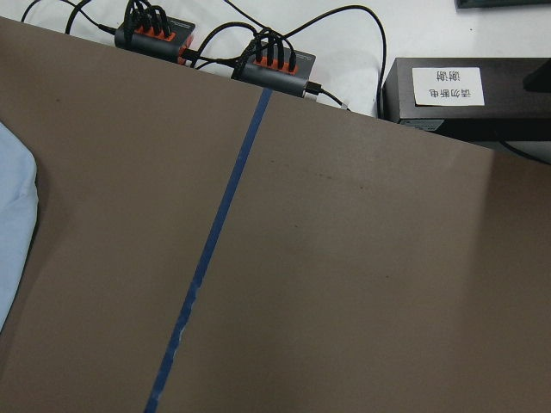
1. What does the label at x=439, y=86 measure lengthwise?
It comes to about 79 mm.
